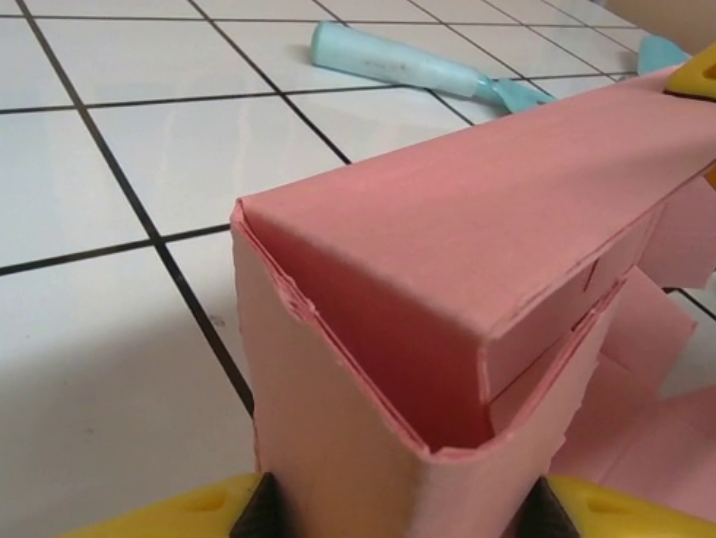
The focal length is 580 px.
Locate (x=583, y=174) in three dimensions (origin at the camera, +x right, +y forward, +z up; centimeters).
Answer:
(3.1, 7.9, 1.3)

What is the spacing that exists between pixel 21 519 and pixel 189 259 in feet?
0.320

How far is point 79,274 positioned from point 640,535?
181 millimetres

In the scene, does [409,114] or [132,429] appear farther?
[409,114]

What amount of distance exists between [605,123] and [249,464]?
118 mm

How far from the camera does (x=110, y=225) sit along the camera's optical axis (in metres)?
0.214

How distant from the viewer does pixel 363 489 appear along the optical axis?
6.0 centimetres

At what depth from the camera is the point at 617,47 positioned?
546mm

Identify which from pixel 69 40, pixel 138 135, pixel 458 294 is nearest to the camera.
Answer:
pixel 458 294

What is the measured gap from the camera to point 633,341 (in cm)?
21.7

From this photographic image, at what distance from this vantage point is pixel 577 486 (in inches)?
3.17

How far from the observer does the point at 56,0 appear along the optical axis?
0.352 metres

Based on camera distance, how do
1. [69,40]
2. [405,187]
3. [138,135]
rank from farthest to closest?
[69,40] > [138,135] > [405,187]

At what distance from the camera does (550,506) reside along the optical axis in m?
0.078

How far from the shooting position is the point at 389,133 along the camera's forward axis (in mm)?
311

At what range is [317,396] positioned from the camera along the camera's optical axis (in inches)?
2.50

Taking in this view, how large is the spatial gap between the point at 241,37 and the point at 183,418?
0.916 feet

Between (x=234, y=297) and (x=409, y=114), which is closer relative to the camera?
(x=234, y=297)

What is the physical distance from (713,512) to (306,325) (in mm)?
169

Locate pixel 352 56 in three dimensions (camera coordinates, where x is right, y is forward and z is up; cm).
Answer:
(-0.2, 34.8, 12.6)

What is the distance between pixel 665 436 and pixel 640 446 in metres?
0.012

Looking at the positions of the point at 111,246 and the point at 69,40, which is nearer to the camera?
the point at 111,246

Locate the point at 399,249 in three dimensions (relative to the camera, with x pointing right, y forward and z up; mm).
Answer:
(4, 60, 2)
